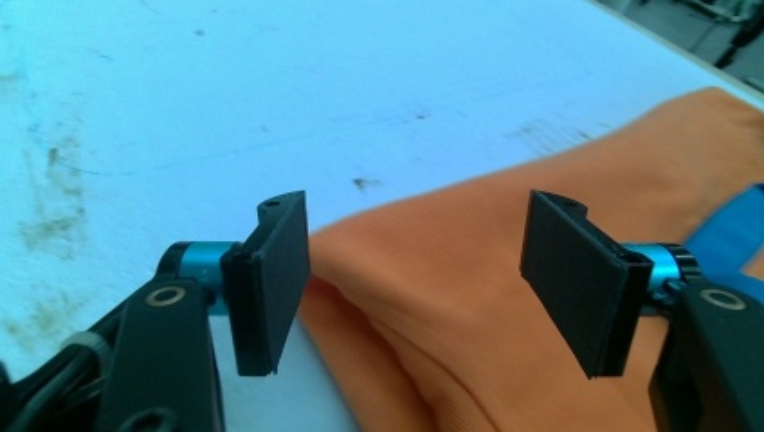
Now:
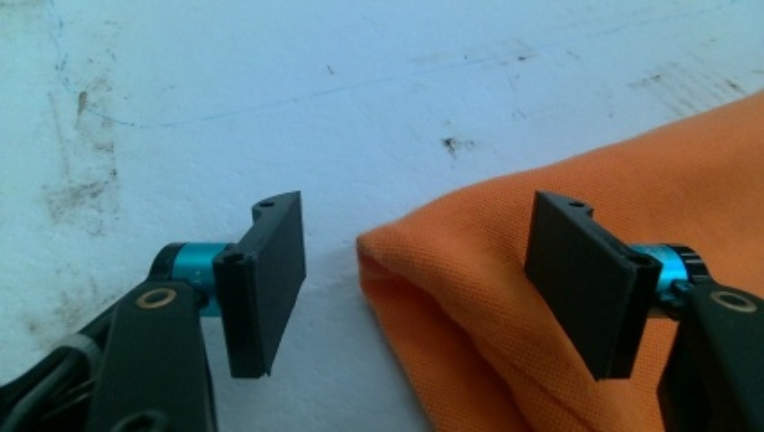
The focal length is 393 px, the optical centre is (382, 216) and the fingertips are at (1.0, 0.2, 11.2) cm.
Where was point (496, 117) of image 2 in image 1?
[398, 162]
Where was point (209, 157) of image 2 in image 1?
[163, 197]
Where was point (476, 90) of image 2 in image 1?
[382, 142]
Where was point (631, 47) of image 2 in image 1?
[508, 107]
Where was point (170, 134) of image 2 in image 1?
[129, 180]
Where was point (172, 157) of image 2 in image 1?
[131, 198]
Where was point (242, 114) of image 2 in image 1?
[190, 163]
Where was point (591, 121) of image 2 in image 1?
[474, 162]
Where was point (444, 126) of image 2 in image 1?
[355, 170]
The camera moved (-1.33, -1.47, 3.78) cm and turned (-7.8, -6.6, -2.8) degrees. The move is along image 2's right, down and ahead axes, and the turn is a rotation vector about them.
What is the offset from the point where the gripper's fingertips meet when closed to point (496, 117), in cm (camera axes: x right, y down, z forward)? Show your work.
Match in image 1: (398, 162)
Lens distortion: small
Corrected for the turn = (398, 162) rotated by (7.8, 6.6, 2.8) degrees = (449, 107)
Parallax in x = 449 - 496 = -47 px
Pixels from centre = 449 - 382 = 67 px
Depth = (focal length * move right - pixels from centre * move ahead) / parallax = (393 * (-1.33) - 67 * 3.78) / (-47) = (-522.69 - 253.26) / (-47) = -775.95 / (-47) = 16.5 cm
Right of the camera = (x - centre x) * depth / focal length = (496 - 382) * 16.5 / 393 = 4.8 cm
Down from the camera = (y - centre y) * depth / focal length = (117 - 216) * 16.5 / 393 = -4.2 cm
Offset = (right, down, depth) - fingertips = (4.8, -4.2, 16.5) - (1.0, 0.2, 11.2) = (3.8, -4.4, 5.3) cm
Between the fingers? no
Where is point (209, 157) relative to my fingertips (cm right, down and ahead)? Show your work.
Match in image 1: (163, 197)
Lens distortion: small
Corrected for the turn = (163, 197) rotated by (7.8, 6.6, 2.8) degrees = (218, 136)
Parallax in y = 136 - 157 = -21 px
Pixels from centre = 136 - 216 = -80 px
Depth = (focal length * move down - pixels from centre * move ahead) / parallax = (393 * (-1.47) - (-80) * 3.78) / (-21) = (-577.71 - (-302.4)) / (-21) = -275.31 / (-21) = 13.1 cm
Right of the camera = (x - centre x) * depth / focal length = (209 - 382) * 13.1 / 393 = -5.8 cm
Down from the camera = (y - centre y) * depth / focal length = (157 - 216) * 13.1 / 393 = -2.0 cm
Offset = (right, down, depth) - fingertips = (-5.8, -2.0, 13.1) - (1.0, 0.2, 11.2) = (-6.8, -2.2, 1.9) cm
Between the fingers? no
